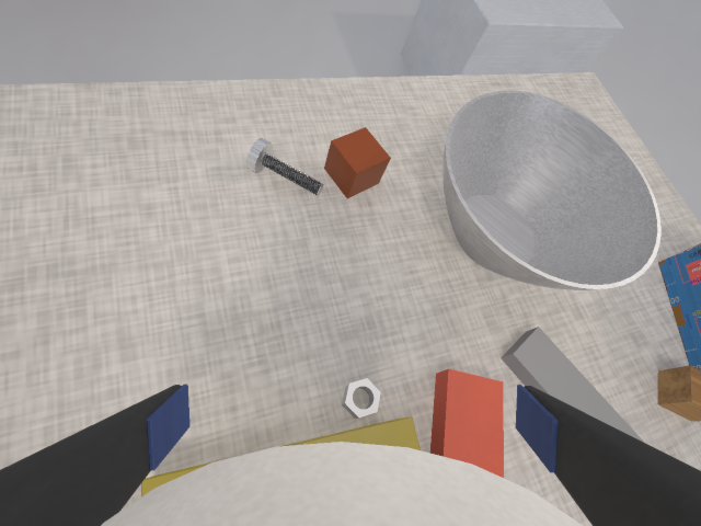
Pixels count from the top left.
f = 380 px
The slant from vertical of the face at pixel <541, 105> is 17°.
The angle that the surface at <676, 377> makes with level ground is 90°.
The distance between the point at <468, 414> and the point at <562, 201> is 18.4cm.
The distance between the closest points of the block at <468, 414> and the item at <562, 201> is 6.2cm.
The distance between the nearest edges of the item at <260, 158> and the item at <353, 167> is 1.5cm.
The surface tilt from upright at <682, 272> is 0°.
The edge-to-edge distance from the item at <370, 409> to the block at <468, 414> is 3.7cm.
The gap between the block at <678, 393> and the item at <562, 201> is 9.2cm.
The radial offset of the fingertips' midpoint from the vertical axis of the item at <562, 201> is 19.7cm.
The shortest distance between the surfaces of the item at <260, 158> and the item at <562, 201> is 8.1cm.
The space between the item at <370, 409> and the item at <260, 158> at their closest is 12.8cm.
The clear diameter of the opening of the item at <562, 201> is 14.4cm.
